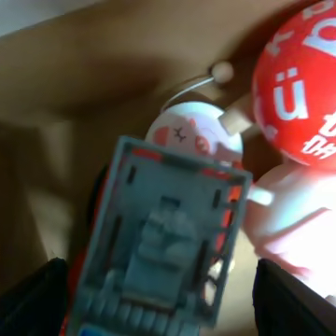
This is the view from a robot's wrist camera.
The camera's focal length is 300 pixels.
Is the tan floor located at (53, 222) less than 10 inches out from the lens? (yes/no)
Yes

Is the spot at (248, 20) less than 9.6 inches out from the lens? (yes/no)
Yes

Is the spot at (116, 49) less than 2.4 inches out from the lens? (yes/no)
No

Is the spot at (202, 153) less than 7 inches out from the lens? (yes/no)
Yes

